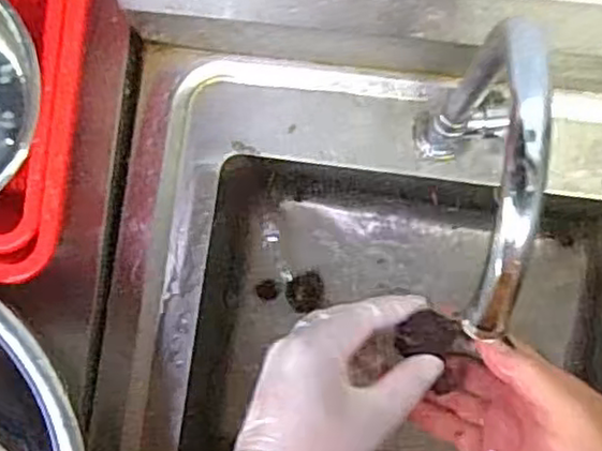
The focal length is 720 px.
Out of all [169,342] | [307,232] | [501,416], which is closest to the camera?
[501,416]

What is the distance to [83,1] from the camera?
0.51 metres

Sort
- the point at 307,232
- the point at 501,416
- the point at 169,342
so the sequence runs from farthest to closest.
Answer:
1. the point at 307,232
2. the point at 169,342
3. the point at 501,416

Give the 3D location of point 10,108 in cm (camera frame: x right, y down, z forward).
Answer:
(-22.2, -8.9, 54.2)

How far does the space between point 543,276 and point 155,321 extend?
0.40 metres

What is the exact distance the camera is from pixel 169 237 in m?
0.59

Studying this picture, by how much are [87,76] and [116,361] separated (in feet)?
0.78

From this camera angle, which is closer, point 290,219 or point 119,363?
point 119,363

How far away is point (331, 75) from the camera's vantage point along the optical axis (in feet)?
1.98

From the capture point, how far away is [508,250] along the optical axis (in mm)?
306

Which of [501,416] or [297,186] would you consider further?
[297,186]

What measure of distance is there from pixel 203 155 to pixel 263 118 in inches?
2.31

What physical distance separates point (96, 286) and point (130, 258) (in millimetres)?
36

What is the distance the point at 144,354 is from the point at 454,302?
328 millimetres

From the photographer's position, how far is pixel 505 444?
46.4 centimetres

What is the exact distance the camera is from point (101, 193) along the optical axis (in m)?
0.59

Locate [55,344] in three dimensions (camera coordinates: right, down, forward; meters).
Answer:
(-0.196, 0.095, 0.559)

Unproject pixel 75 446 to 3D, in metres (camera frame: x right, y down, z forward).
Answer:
(-0.148, 0.145, 0.459)

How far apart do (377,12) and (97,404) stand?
377 mm

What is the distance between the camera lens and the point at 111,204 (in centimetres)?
59.0

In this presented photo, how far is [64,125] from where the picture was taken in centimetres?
48.9

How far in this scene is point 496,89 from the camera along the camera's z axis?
1.819 feet

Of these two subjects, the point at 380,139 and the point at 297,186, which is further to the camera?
the point at 297,186
